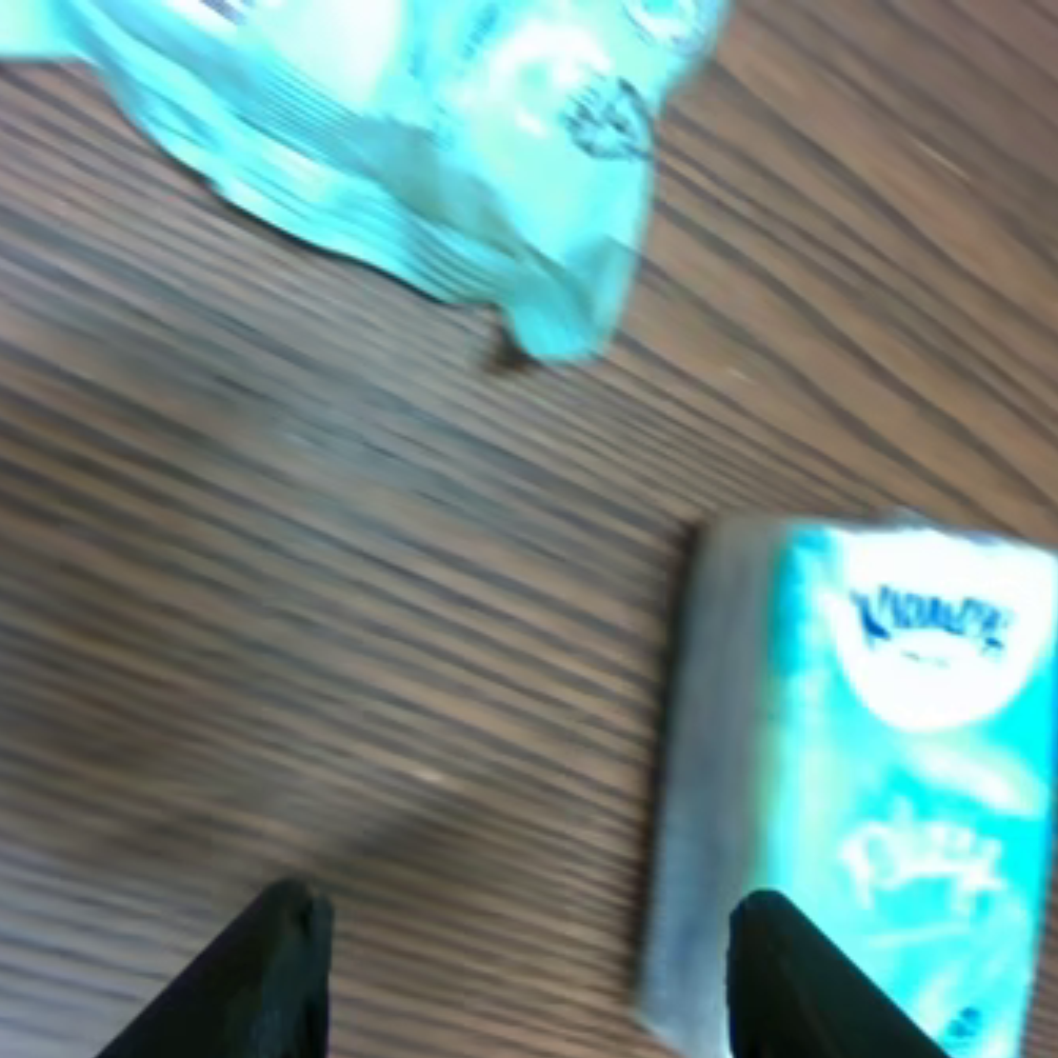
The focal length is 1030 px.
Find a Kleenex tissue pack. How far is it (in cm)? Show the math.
Position in the image: (863, 731)
Opposite edges: (663, 786), (1053, 828)
Apparent size = √((1053 - 663)² + (828 - 786)²) = 392 px
True size ≈ 5.3 cm
Distance from the camera = focal length · true size / apparent size = 1030 · 5.3 / 392 = 13.9 cm
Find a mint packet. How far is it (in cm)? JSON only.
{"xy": [421, 131], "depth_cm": 11.2}
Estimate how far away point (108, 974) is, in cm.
12.3
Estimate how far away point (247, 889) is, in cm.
12.8
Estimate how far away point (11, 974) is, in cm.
11.9
